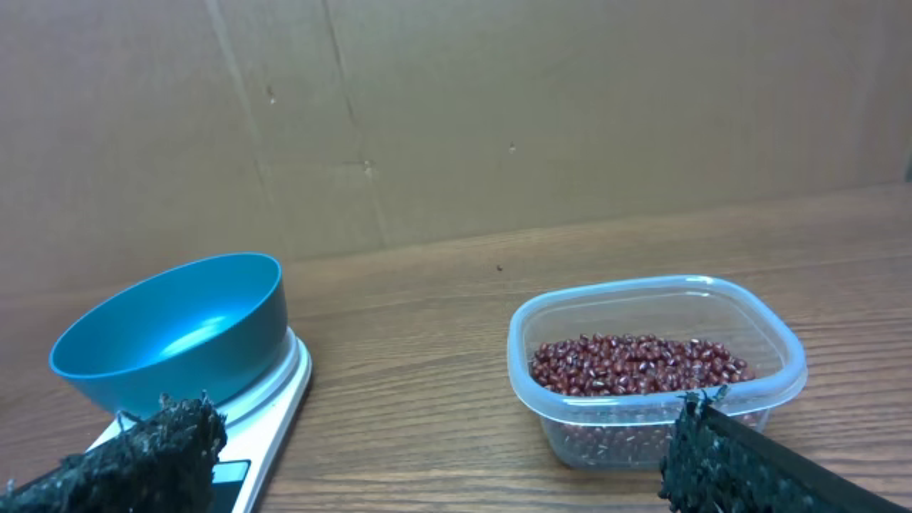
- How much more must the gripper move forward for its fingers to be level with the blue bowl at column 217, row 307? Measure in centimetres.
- 30.1 centimeters
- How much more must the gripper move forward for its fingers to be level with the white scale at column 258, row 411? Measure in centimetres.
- 19.6 centimeters
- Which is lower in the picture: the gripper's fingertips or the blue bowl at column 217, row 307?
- The gripper's fingertips
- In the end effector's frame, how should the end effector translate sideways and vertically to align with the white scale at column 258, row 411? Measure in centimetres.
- 14.8 centimeters to the left; 18.2 centimeters down
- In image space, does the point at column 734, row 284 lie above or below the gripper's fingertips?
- Above
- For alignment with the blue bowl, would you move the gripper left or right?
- Left
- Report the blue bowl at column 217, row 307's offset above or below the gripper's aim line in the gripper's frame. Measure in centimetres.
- 15.4 centimeters down
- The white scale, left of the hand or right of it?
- Left
